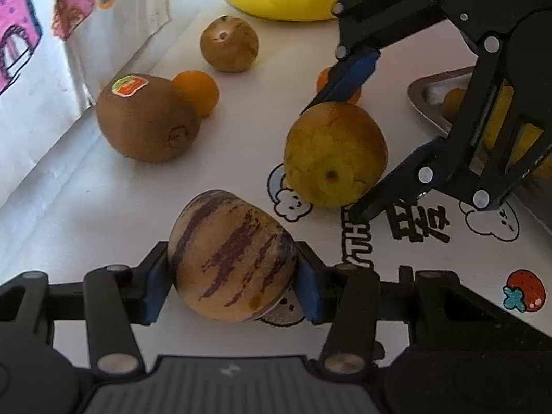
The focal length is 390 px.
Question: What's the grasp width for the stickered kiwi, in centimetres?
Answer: Approx. 5.6cm.

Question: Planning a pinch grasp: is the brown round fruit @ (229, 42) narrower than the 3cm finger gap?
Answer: Nope.

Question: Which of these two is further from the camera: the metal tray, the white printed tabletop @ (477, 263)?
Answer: The metal tray.

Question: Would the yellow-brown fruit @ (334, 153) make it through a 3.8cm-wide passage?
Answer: Nope.

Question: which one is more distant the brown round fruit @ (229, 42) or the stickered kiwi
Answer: The brown round fruit.

